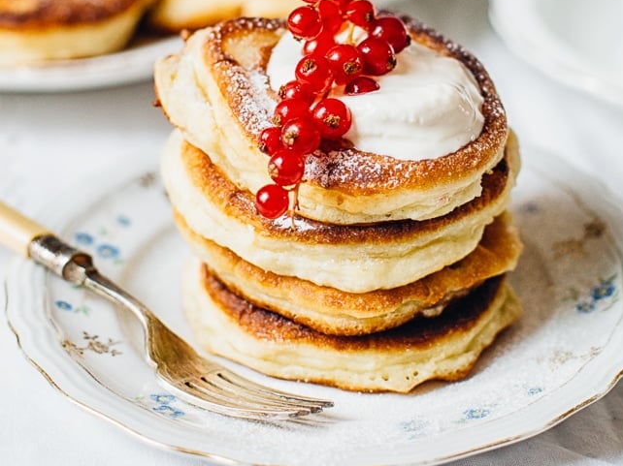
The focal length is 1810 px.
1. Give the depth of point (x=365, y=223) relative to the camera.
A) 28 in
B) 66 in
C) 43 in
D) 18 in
D
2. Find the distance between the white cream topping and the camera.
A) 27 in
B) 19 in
B
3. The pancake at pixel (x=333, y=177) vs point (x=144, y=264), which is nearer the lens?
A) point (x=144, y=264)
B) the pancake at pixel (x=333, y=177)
B
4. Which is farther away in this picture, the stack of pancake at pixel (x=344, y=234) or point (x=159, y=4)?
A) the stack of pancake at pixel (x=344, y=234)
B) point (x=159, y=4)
B
